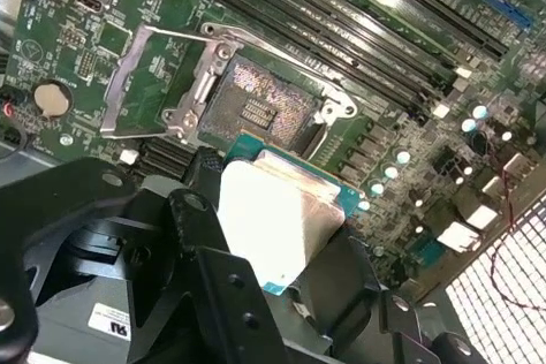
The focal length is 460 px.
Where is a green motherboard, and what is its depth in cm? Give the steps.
Pixel: (402, 74)
Opposite edges: (21, 121), (535, 121)
Span in pixels = 535 - 21 = 514 px
True span ~ 31.7 cm
Distance = focal length * true span / span in pixels = 460 * 31.7 / 514 = 28.4 cm
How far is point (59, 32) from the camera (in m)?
0.254
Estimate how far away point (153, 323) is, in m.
0.098
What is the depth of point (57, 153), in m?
0.298
